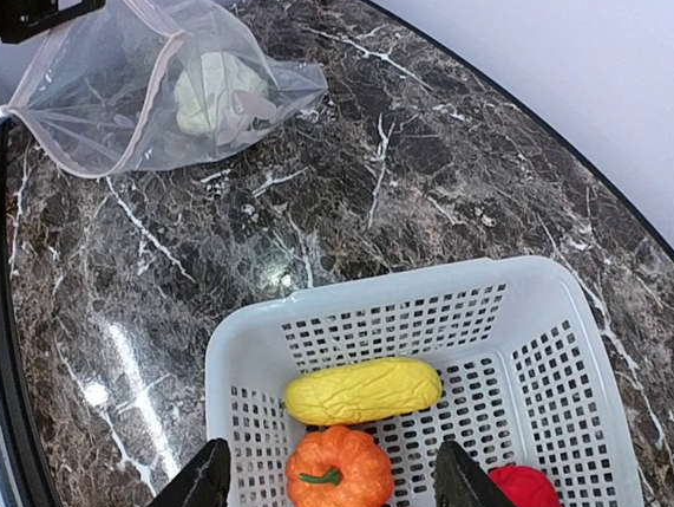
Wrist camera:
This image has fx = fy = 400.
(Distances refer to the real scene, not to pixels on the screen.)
1. What's the straight distance from point (372, 36) over to point (591, 372)? A rough figure will do.
56 centimetres.
2. Tell which is farther away: point (31, 151) or point (591, 372).
Point (31, 151).
3. What's the distance between point (103, 436) and point (324, 494)? A rough figure will do.
23 centimetres.
4. Estimate the true distance between point (31, 151) and point (523, 69). A rough figure will do.
78 centimetres.
5. Of the two, point (103, 436) and point (324, 494), which one is farther back?
Point (103, 436).
6. Depth order question: does point (565, 362) come after point (372, 36) going away from the camera?
Nope.
7. Tell me the distance from the viewpoint to point (523, 69). A rough figure will do.
48 centimetres.
